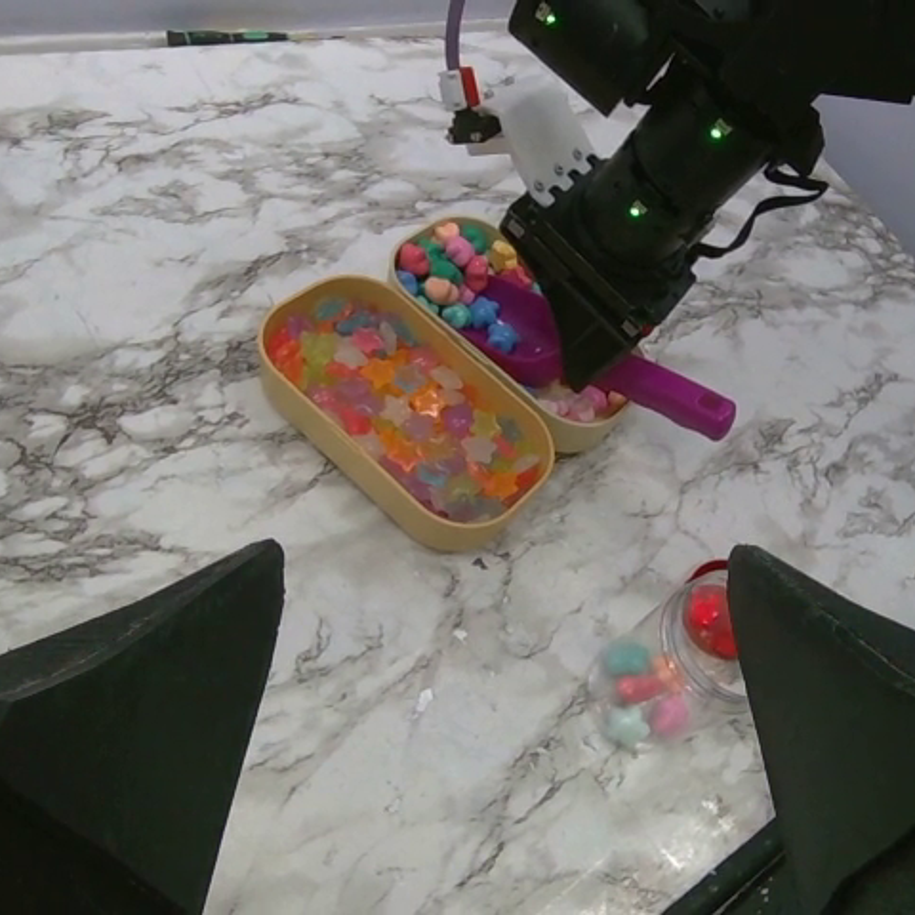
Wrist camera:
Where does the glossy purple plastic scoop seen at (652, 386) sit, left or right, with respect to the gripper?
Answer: right
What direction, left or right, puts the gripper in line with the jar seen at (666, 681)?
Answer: right
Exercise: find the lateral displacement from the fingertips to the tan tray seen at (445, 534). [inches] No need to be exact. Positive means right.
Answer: -2
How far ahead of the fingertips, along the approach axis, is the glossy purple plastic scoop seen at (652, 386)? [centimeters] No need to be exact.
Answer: 24
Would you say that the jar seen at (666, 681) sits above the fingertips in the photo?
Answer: no
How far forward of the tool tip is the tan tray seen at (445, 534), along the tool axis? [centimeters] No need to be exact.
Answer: 16
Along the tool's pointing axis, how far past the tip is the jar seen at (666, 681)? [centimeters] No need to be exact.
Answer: 10
